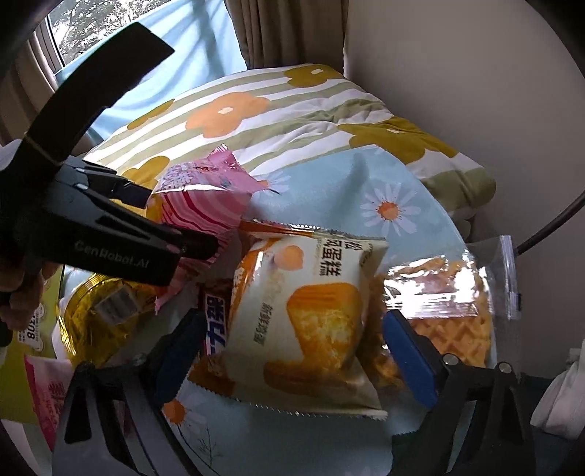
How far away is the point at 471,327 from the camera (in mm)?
79

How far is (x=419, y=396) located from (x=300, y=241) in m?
0.093

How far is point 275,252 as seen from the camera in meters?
0.116

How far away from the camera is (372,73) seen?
657 mm

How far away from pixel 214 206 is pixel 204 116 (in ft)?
2.175

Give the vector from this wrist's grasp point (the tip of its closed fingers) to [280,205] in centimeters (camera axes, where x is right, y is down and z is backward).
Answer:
(-1.2, -7.2, -5.3)

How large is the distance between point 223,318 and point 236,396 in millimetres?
51

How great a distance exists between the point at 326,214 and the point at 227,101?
68.5 cm

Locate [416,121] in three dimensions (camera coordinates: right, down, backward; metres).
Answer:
(0.408, -0.422, -0.574)

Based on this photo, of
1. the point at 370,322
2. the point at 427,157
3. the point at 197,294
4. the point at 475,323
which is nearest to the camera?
the point at 475,323

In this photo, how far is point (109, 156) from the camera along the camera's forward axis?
23.57 inches

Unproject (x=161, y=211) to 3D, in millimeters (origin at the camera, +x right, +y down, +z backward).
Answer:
(-77, -22, -115)

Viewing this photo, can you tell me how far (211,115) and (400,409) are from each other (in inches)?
30.50

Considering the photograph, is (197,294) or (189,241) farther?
(197,294)

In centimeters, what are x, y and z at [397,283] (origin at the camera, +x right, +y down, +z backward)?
(5.9, 1.9, -11.6)

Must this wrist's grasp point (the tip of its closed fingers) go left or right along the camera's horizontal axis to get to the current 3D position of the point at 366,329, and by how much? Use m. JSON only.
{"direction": "right", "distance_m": 0.038}

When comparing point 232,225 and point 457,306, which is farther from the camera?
point 232,225

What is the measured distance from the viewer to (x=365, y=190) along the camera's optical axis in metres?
0.182

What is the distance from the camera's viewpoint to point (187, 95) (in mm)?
676

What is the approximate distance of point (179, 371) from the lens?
0.072 metres

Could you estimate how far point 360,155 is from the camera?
0.201 metres

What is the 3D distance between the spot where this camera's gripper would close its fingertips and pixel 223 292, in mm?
48

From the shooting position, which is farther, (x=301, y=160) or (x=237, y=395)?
(x=301, y=160)

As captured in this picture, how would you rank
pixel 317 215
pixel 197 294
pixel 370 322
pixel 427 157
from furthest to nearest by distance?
pixel 427 157 → pixel 317 215 → pixel 197 294 → pixel 370 322

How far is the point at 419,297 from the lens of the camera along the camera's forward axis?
10.4 cm

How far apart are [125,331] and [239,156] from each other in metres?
0.454

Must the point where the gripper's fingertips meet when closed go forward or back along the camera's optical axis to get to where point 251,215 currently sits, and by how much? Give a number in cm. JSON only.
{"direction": "forward", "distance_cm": 5.1}
